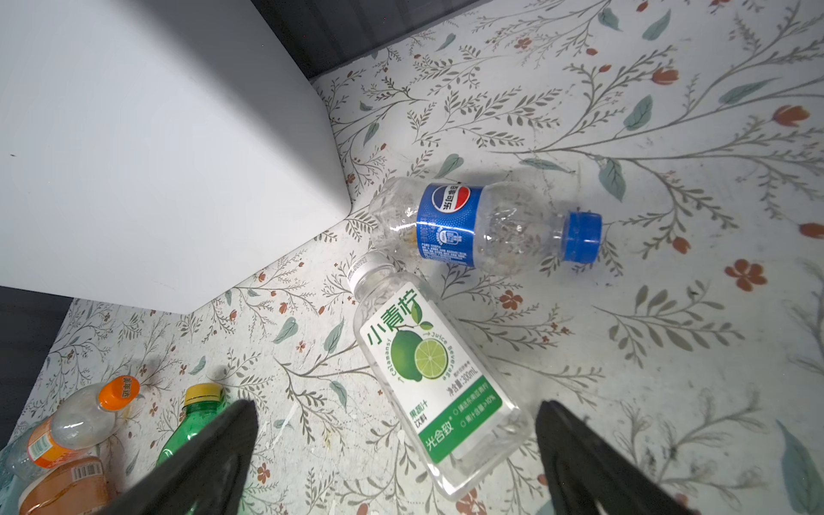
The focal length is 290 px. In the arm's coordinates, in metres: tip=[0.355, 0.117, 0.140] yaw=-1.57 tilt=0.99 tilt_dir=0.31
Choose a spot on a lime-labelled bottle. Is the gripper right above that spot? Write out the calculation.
Lime-labelled bottle: at (428, 370)
Where the gripper would land: (458, 409)
Offset right in the picture ≈ -0.017 m
Offset up in the picture ≈ 0.021 m
Picture right, in the arm's axes = (cos(yaw), sin(yaw)) = (cos(-1.57), sin(-1.57)) = (0.001, -1.000)
Picture up, in the arm's axes = (-sin(yaw), cos(yaw)) = (1.000, 0.001)
Move = offset right × picture right + offset up × picture up = -0.017 × (0.001, -1.000) + 0.021 × (1.000, 0.001) = (0.021, 0.017) m
Goal = tip + move = (0.355, 0.117) + (0.021, 0.017) = (0.376, 0.134) m
Distance to move = √(0.021² + 0.017²) = 0.027 m
Lined up (within 0.02 m)? 0.027 ≥ 0.02, so no
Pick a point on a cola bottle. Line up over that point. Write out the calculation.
Cola bottle: at (472, 227)
Where the gripper would land: (458, 409)
Offset right in the picture ≈ 0.024 m
Offset up in the picture ≈ 0.099 m
Picture right, in the arm's axes = (cos(yaw), sin(yaw)) = (cos(-1.57), sin(-1.57)) = (0.001, -1.000)
Picture up, in the arm's axes = (-sin(yaw), cos(yaw)) = (1.000, 0.001)
Move = offset right × picture right + offset up × picture up = 0.024 × (0.001, -1.000) + 0.099 × (1.000, 0.001) = (0.099, -0.024) m
Goal = tip + move = (0.355, 0.117) + (0.099, -0.024) = (0.454, 0.093) m
Distance to move = √(0.099² + (-0.024)²) = 0.102 m
Lined up to begin with (within 0.02 m)? 0.102 ≥ 0.02, so no
